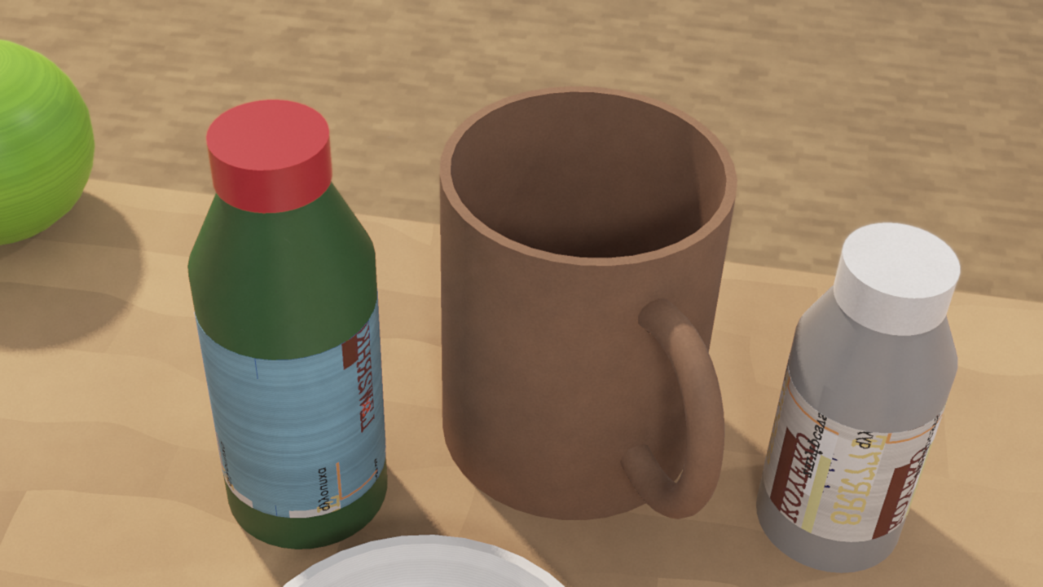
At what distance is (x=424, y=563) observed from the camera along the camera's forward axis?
37.8 centimetres

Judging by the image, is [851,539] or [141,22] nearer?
[851,539]

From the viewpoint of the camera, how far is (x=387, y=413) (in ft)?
1.47

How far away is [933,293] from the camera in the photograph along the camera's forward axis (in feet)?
1.12

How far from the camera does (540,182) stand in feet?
1.40

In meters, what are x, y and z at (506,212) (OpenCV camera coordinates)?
(-0.005, -0.026, 0.429)

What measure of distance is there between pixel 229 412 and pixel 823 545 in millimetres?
175

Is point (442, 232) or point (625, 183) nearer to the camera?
point (442, 232)

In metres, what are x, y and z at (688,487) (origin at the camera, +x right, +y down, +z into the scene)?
(0.045, 0.052, 0.363)

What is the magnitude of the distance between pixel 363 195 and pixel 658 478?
4.941 ft

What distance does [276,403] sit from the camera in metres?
0.36

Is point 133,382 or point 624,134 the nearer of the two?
point 624,134

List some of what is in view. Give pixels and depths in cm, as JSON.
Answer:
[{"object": "bottle", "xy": [861, 401], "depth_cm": 35.7}]

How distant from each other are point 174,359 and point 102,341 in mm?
28

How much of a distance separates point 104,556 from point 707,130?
217 mm

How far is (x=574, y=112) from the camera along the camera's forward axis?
1.350 feet

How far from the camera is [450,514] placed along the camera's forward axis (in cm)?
41.7

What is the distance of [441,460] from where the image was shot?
1.420ft
